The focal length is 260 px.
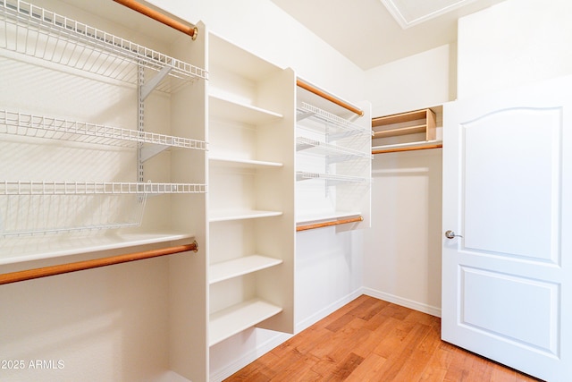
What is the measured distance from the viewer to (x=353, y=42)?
8.43 feet

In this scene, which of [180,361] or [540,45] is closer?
[180,361]

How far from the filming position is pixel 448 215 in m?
2.16

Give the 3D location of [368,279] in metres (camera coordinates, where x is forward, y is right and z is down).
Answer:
(3.13, 1.01, 1.08)

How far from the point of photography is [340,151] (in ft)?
7.38

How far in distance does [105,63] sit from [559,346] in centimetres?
317

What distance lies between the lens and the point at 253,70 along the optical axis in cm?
171

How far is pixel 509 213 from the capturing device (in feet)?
6.15

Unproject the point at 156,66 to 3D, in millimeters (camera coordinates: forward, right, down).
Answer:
(1351, -684, -658)

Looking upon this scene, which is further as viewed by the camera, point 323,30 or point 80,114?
point 323,30

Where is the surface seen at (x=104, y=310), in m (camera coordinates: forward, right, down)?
(1.22, -0.87, 0.57)

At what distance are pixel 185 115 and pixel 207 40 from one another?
0.38m

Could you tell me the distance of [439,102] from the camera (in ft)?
8.67

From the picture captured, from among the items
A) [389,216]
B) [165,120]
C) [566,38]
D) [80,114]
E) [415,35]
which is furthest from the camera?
[389,216]

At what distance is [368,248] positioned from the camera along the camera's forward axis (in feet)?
10.2

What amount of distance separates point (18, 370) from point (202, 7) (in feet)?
6.58

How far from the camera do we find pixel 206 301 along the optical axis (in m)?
1.21

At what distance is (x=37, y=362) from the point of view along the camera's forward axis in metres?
1.05

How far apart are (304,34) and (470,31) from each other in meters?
1.45

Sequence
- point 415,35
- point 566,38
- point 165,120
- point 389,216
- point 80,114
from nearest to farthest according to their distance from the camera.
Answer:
point 80,114 < point 165,120 < point 566,38 < point 415,35 < point 389,216

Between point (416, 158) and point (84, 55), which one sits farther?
point (416, 158)

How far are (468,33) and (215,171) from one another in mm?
2469

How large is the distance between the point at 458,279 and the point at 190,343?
2.08m
